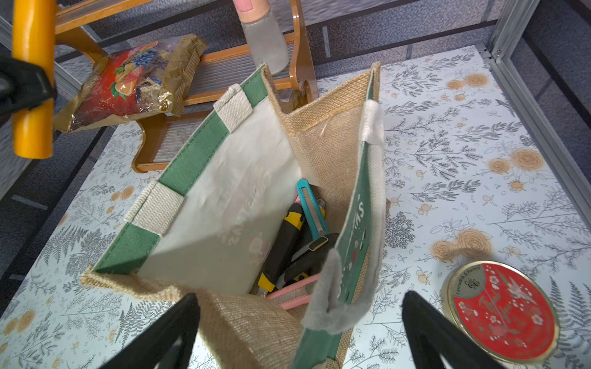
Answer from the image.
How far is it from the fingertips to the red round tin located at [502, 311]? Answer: 11.3 inches
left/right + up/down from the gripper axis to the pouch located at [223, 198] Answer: Left 3.7 inches, down 1.5 inches
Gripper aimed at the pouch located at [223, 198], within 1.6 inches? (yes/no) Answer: No
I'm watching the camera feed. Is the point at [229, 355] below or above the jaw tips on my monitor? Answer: Below
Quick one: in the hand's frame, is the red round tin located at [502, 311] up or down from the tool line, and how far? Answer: Down 5.5 inches
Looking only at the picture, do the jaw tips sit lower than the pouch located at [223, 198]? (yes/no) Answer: Yes
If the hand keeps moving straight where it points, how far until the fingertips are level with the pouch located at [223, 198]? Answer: 6.2 inches
